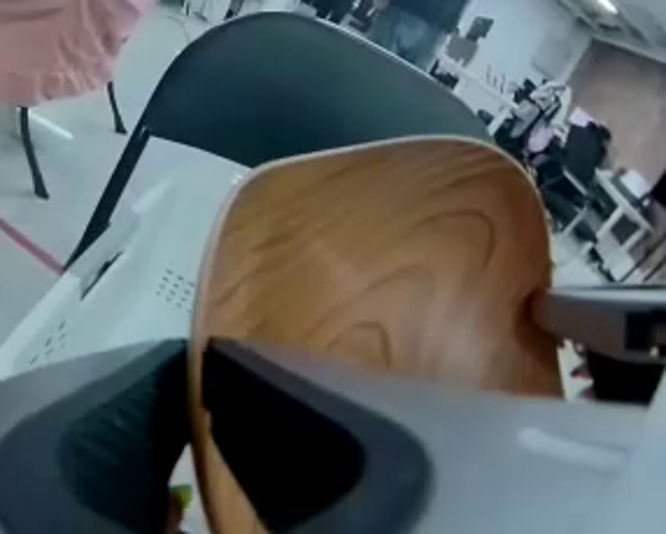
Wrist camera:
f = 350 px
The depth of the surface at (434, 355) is 21.0 centimeters.
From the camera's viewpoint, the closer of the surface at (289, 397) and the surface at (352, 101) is the surface at (289, 397).
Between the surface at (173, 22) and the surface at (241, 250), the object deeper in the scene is the surface at (173, 22).
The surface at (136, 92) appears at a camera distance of 135.5 centimeters.
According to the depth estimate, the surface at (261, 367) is 9.0 centimeters from the camera.
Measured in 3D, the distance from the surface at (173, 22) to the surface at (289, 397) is 318.2 centimeters.
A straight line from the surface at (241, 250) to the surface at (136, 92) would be 171.2 centimeters long.
